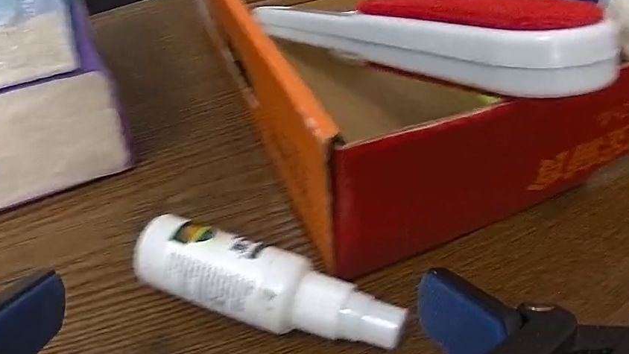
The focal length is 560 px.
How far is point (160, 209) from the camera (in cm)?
25.1
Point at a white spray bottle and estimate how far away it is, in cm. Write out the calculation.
Position in the image: (261, 285)
Endpoints: (256, 329), (281, 249)
Span in the image = sqrt((281 - 256)^2 + (329 - 249)^2) = 84 px
Physical span ≈ 2.9 cm
Depth = focal length * physical span / span in the image = 560 * 2.9 / 84 = 19.3 cm
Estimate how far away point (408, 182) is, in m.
0.18
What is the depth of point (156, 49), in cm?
36.2
